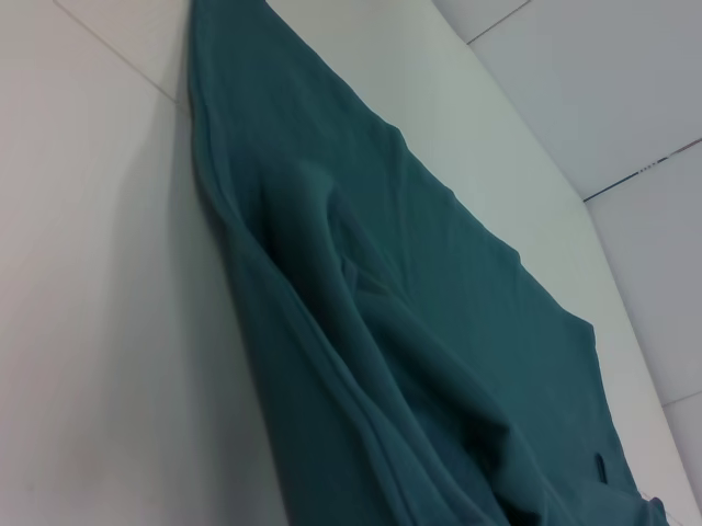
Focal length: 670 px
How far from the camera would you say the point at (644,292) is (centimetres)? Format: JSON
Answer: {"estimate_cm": 99.4}
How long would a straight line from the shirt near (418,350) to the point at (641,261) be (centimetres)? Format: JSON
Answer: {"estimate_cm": 81.1}
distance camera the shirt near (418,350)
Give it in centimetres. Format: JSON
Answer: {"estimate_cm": 32.5}
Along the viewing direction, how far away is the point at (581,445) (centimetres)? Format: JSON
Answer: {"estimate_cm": 52.8}
